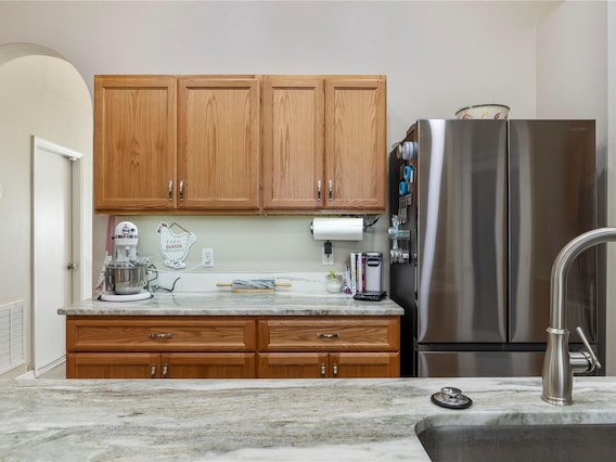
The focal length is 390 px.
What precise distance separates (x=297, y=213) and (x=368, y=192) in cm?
47

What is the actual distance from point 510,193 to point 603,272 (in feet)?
2.49

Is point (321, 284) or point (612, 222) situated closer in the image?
point (612, 222)

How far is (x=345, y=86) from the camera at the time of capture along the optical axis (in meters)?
2.44

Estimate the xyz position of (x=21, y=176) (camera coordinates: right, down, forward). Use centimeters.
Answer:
(-243, -46, 328)

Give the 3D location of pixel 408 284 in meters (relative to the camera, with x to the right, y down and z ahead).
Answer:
(0.58, 0.31, 2.26)

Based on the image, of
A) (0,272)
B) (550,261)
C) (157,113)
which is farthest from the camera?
(0,272)

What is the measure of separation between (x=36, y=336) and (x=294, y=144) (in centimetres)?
293

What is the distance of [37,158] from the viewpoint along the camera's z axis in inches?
136

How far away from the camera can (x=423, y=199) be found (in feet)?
6.78

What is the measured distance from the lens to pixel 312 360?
214cm

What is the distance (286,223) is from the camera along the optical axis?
2786 mm

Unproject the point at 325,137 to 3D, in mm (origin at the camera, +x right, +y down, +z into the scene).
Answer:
(112, -590, 2448)

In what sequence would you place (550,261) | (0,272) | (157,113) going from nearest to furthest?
(550,261), (157,113), (0,272)

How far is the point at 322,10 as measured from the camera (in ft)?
9.06

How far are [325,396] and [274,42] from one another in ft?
8.45

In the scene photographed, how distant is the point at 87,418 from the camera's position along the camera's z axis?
0.74 meters

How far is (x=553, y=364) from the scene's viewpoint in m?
0.80

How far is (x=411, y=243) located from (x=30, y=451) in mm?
1872

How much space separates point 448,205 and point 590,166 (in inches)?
30.9

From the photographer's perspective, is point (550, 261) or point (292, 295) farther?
point (292, 295)

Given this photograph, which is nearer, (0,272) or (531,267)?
(531,267)

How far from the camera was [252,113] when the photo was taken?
8.01 feet
